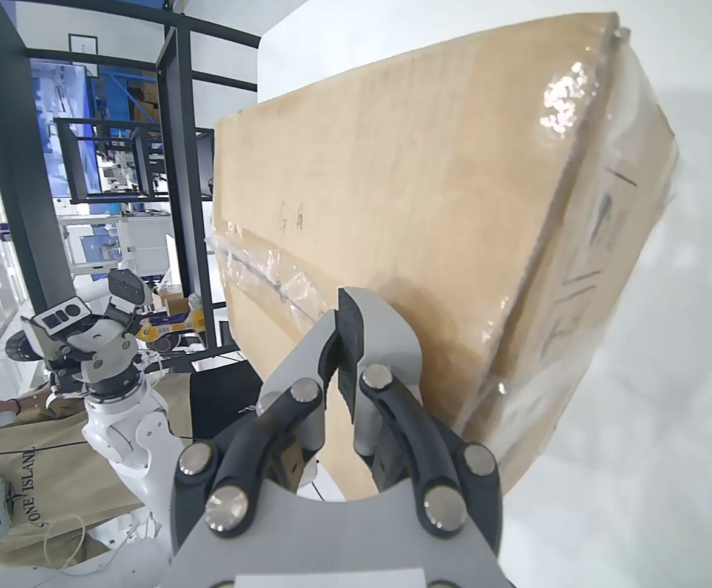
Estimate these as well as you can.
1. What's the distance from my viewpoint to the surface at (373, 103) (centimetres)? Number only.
11
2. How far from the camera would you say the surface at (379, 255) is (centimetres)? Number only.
12
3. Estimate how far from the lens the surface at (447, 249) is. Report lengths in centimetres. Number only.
9
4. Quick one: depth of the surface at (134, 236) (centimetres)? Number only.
279
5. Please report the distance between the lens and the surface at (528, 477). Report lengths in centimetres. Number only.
26
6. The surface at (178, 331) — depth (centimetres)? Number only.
70
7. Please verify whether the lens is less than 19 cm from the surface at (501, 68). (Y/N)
Y
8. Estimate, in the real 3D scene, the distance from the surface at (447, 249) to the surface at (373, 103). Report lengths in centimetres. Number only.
7
